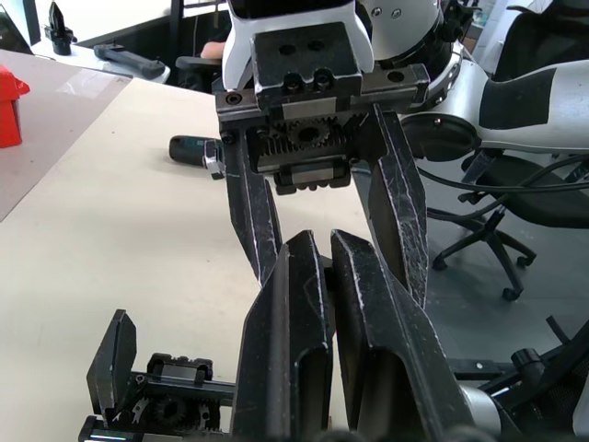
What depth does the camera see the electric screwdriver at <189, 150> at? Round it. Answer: About 46 cm.
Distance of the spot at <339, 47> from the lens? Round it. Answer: About 11 cm.
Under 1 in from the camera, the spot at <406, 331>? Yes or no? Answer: No.
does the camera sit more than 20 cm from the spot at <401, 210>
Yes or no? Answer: No.
